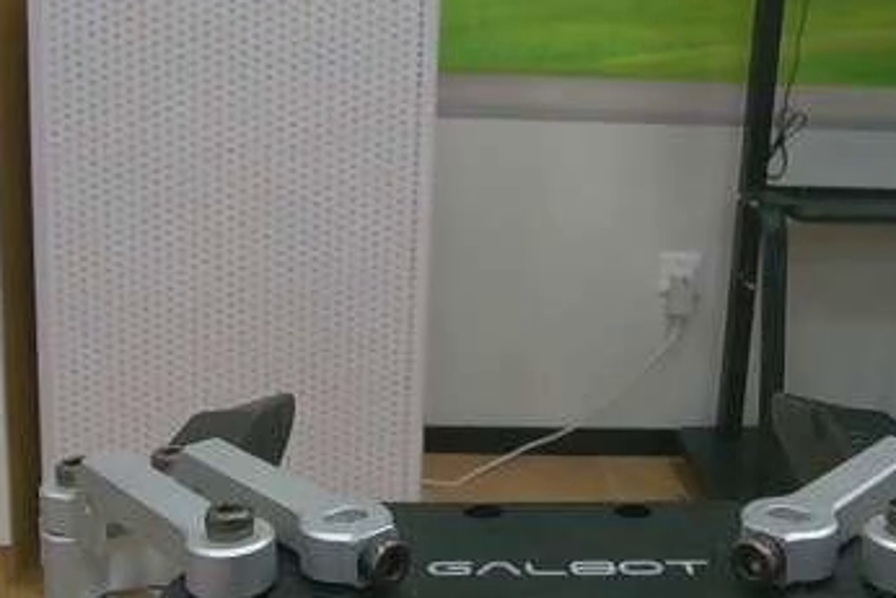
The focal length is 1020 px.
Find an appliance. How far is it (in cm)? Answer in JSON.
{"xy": [226, 179], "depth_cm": 139.5}
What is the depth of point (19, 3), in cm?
142.8
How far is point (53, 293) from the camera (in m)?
1.407
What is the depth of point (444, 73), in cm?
188.7
